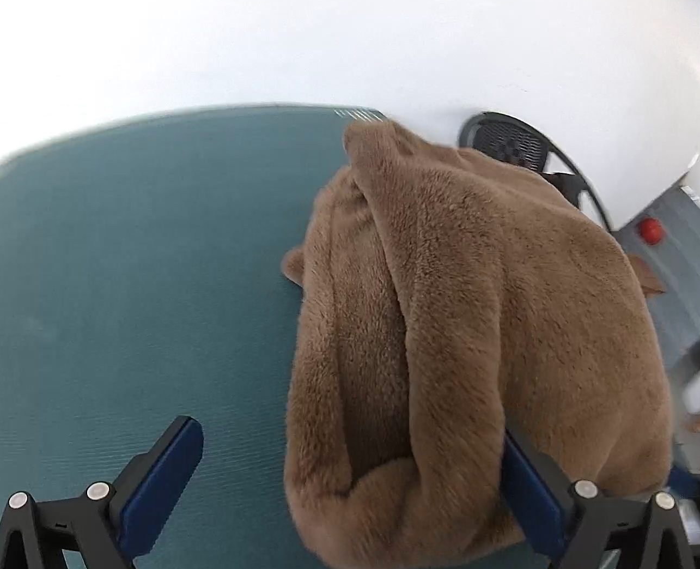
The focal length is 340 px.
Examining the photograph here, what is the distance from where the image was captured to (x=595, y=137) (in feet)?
2.867

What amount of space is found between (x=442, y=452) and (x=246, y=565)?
0.355ft

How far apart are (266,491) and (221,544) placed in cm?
3.5

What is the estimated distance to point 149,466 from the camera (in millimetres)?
67

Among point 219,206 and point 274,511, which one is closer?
point 274,511

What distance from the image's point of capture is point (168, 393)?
0.153m

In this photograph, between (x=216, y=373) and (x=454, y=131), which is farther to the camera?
(x=454, y=131)

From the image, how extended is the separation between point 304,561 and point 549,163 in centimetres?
109.3

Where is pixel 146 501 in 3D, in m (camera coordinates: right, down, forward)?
(-0.050, 0.051, 0.057)

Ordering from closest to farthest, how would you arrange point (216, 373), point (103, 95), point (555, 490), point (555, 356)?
point (555, 490) < point (555, 356) < point (216, 373) < point (103, 95)

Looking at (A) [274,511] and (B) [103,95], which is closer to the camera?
(A) [274,511]

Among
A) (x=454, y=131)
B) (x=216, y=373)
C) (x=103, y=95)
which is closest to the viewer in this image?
(x=216, y=373)

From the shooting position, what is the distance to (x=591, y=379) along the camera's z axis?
0.112m

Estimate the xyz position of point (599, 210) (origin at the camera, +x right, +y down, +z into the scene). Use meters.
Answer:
(0.781, -0.257, 0.820)

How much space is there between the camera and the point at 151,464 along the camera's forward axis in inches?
2.67

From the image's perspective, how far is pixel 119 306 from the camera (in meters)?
0.183

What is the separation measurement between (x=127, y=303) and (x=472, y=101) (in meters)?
0.806

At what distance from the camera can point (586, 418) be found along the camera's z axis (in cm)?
10.7

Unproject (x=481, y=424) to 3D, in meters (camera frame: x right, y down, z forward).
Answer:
(0.036, 0.037, 0.080)

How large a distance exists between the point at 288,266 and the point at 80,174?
1.050 ft

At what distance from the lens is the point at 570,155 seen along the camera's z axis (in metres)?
0.896

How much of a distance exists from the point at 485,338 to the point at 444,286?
0.021 m

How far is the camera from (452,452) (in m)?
0.077
